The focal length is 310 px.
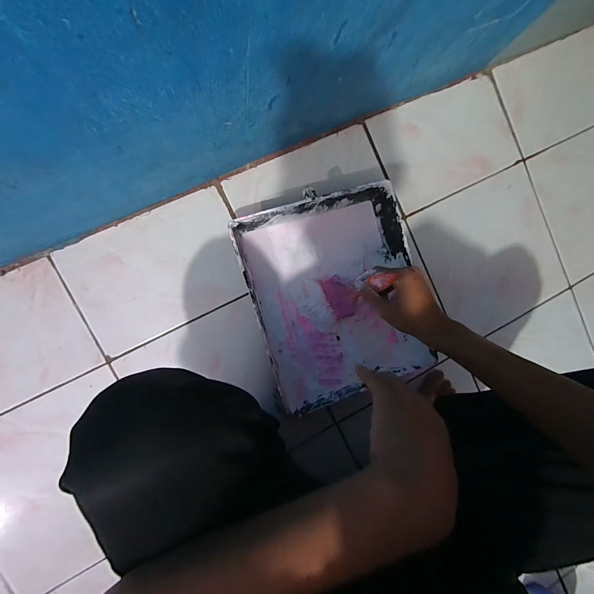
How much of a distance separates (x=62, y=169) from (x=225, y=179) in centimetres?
26.0

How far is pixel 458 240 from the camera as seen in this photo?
0.63 meters

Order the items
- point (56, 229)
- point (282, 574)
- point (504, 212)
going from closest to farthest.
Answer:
point (282, 574) → point (56, 229) → point (504, 212)

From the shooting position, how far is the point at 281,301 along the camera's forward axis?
1.798 feet

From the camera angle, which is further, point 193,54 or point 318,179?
point 318,179

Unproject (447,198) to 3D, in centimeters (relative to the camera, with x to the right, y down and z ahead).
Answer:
(29.8, -19.5, 61.6)

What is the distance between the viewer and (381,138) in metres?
0.60

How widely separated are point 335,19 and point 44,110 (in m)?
0.27

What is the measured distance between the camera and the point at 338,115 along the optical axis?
521mm

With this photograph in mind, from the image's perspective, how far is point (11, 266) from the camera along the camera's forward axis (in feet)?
1.61

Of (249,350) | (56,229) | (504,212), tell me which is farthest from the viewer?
(504,212)

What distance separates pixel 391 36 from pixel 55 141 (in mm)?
387

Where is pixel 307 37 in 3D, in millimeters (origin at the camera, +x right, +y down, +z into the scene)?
(10, -257, 307)

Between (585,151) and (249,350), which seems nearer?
(249,350)

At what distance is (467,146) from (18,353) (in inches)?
34.74

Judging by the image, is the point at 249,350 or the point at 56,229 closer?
the point at 56,229

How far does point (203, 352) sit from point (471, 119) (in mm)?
689

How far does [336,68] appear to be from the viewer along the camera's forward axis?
0.38m

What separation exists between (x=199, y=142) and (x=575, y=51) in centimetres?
81.9

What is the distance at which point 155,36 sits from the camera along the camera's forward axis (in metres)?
0.23

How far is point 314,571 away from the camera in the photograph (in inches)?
7.33

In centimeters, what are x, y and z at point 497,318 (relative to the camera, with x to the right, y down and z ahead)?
(42.1, 4.5, 65.1)

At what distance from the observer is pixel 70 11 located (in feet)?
0.62
